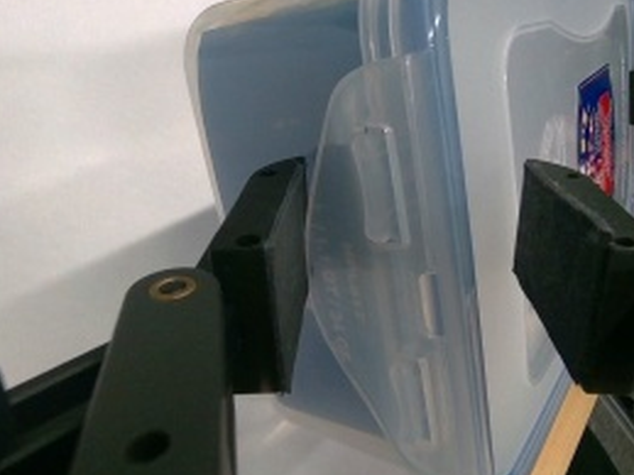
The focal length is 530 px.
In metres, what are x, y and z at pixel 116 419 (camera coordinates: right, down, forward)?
(-0.020, 0.018, 0.057)

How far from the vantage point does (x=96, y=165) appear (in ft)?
0.585

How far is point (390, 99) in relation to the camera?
0.094 meters

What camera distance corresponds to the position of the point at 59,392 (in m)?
0.073

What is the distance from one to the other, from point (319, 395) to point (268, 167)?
72mm

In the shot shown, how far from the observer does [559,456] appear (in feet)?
0.791

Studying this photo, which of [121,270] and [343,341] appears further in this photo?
[121,270]

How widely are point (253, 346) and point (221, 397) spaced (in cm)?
2.7

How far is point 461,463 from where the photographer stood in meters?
0.118

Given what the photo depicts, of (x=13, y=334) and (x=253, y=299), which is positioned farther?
(x=13, y=334)

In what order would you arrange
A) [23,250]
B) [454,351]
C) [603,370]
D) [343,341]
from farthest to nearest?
[23,250] → [343,341] → [454,351] → [603,370]

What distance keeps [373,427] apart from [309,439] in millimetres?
37

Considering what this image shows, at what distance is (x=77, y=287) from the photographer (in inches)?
6.19

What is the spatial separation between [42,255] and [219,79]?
0.228 feet

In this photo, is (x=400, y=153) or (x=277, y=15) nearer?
(x=400, y=153)

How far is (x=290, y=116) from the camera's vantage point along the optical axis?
12.7cm

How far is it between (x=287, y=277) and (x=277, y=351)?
1.3cm

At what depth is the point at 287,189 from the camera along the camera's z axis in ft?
0.329

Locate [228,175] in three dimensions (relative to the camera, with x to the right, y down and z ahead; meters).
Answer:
(-0.025, -0.018, 0.155)

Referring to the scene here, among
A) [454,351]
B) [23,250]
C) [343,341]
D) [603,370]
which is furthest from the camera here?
[23,250]

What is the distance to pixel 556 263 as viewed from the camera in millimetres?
89

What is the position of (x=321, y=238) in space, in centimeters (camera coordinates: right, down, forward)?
(0.2, 0.0, 12.0)
